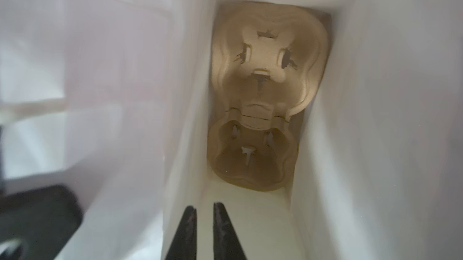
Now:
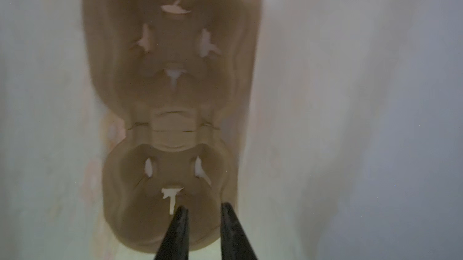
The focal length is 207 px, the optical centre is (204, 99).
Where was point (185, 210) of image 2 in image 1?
on the gripper
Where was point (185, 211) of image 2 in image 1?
on the gripper
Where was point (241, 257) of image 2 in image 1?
on the gripper
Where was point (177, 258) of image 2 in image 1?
on the gripper
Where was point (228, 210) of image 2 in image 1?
on the gripper
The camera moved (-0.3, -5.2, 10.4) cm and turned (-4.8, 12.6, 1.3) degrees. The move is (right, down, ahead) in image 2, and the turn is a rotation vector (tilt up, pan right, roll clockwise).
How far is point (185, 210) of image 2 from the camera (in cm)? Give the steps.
Same point in image 1: it moves with the camera, so can't triangulate
Estimated depth ~ 8.9 cm
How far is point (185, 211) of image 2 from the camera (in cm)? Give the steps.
Same point in image 1: it moves with the camera, so can't triangulate
Estimated depth ~ 8.8 cm
